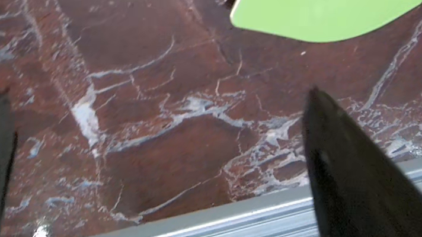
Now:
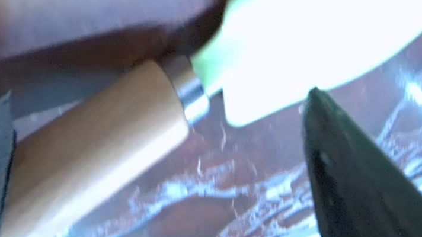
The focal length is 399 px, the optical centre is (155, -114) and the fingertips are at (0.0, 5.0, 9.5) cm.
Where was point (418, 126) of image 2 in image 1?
[402, 102]
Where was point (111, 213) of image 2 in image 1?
[144, 113]
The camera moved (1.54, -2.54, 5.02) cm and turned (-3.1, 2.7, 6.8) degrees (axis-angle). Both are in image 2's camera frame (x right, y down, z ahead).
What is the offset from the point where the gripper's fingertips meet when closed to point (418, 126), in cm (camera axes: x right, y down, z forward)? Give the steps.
Same point in image 1: (402, 102)
Lens distortion: small
Corrected for the turn = (402, 102) rotated by (3.1, -2.7, -6.8) degrees = (392, 42)
Parallax in y = 42 - 126 = -84 px
Pixels from centre = 42 - (-114) = 156 px
Depth = (focal length · move down - pixels from centre · move ahead) / parallax = (399 · (-2.54) - 156 · 5.02) / (-84) = (-1013.46 - 783.12) / (-84) = -1796.58 / (-84) = 21.4 cm
Right of the camera ≈ 14.2 cm
Down from the camera ≈ 12.1 cm
From the fingertips = (right, down, depth) - fingertips = (14.2, 12.1, 21.4) - (0.0, 5.0, 9.5) = (14.2, 7.1, 11.9) cm
Between the fingers? no
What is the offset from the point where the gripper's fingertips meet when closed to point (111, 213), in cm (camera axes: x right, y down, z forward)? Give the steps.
Same point in image 1: (144, 113)
Lens distortion: small
Corrected for the turn = (144, 113) rotated by (3.1, -2.7, -6.8) degrees = (151, 86)
Parallax in y = 86 - 213 = -127 px
Pixels from centre = 86 - (-114) = 200 px
Depth = (focal length · move down - pixels from centre · move ahead) / parallax = (399 · (-2.54) - 200 · 5.02) / (-127) = (-1013.46 - 1004) / (-127) = -2017.46 / (-127) = 15.9 cm
Right of the camera ≈ -1.8 cm
Down from the camera ≈ 12.2 cm
From the fingertips = (right, down, depth) - fingertips = (-1.8, 12.2, 15.9) - (0.0, 5.0, 9.5) = (-1.8, 7.2, 6.4) cm
Between the fingers? no
